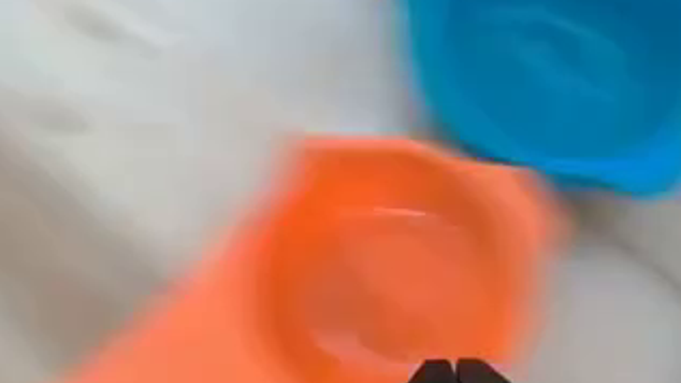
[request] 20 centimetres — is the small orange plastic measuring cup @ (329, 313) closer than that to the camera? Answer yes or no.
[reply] Yes
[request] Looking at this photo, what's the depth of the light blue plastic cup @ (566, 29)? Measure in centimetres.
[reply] About 16.2 centimetres.
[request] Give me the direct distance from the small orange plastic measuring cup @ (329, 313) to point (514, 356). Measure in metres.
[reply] That's roughly 0.047 metres.
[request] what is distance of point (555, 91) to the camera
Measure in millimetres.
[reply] Looks like 161 millimetres.
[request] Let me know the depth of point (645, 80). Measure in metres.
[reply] Depth: 0.156 metres.
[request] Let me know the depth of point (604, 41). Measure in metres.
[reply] Looks like 0.160 metres.
